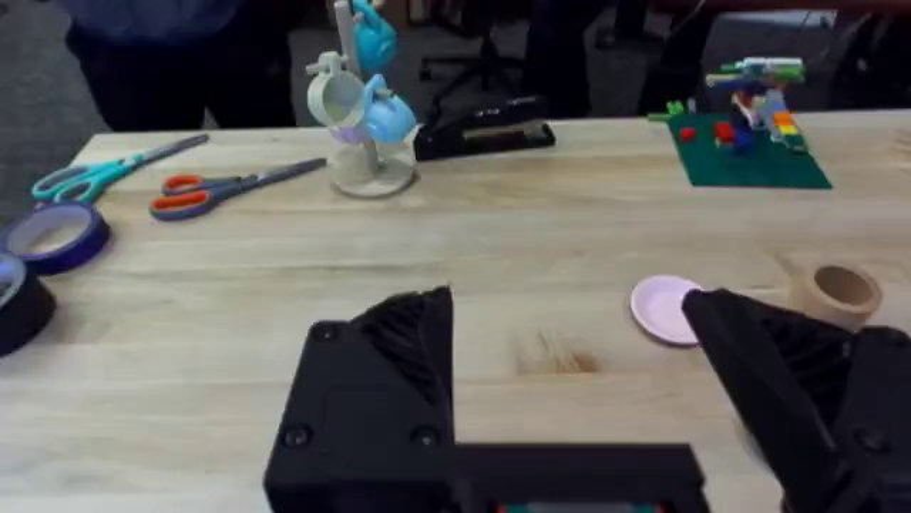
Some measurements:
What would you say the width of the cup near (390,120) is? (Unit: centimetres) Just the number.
6.1
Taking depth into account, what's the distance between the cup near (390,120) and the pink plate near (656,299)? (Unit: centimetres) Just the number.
32.1
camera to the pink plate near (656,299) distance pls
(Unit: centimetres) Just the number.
49.2
